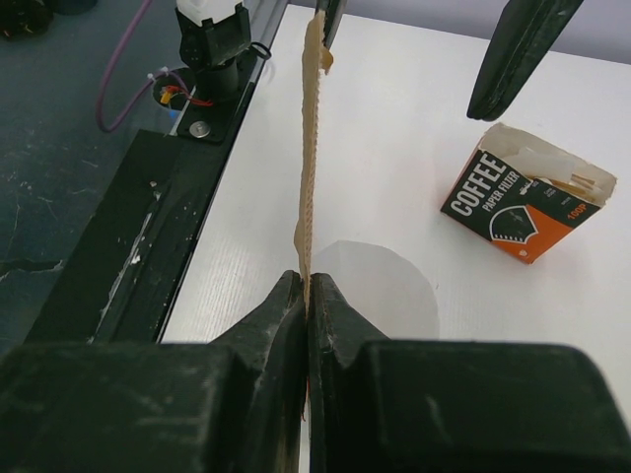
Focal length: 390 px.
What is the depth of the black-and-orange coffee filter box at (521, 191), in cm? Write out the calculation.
Real size: about 13.2 cm
Edge pixels: (469, 161), (579, 224)
Size in pixels = sqrt((579 - 469)^2 + (224 - 161)^2) = 127 px
Distance = focal length * real size / size in pixels = 390 * 13.2 / 127 = 40.5 cm
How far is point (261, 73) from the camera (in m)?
0.628
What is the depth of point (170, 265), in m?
0.465
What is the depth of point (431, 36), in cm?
69.6
